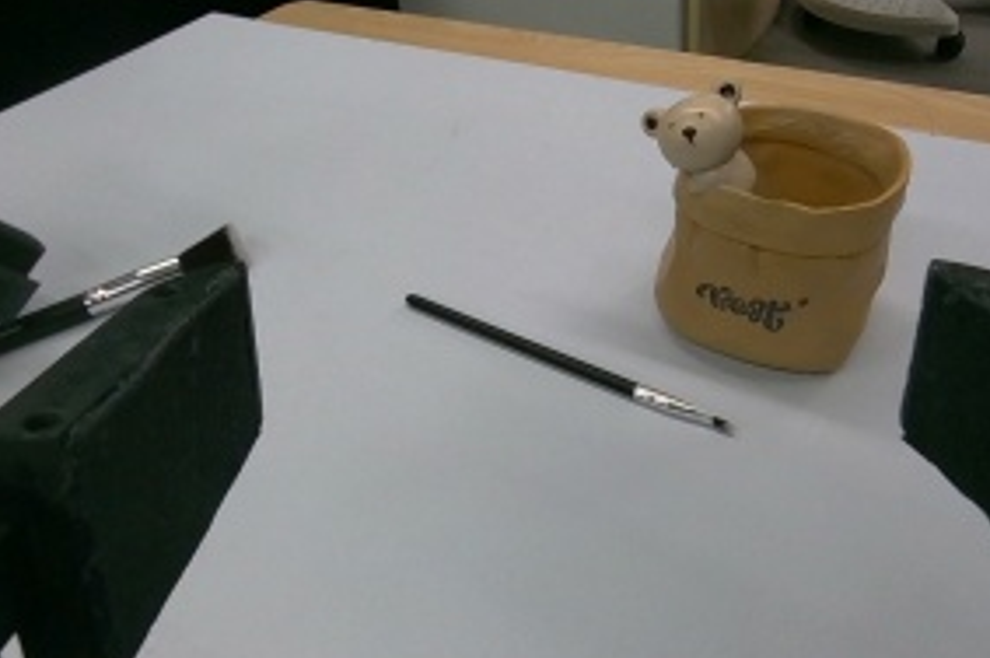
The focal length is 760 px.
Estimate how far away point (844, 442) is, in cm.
25.7
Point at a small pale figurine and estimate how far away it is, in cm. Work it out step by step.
Pixel: (697, 127)
Edges: (689, 94), (707, 187)
Apparent span = sqrt((707 - 689)^2 + (187 - 94)^2) = 95 px
Physical span ≈ 3.1 cm
Distance = focal length * physical span / apparent span = 760 * 3.1 / 95 = 24.8 cm
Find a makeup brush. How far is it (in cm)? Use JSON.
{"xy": [12, 334], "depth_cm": 34.8}
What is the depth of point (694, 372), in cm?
29.1
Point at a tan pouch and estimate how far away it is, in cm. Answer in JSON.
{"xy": [778, 250], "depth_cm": 25.0}
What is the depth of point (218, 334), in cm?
8.6
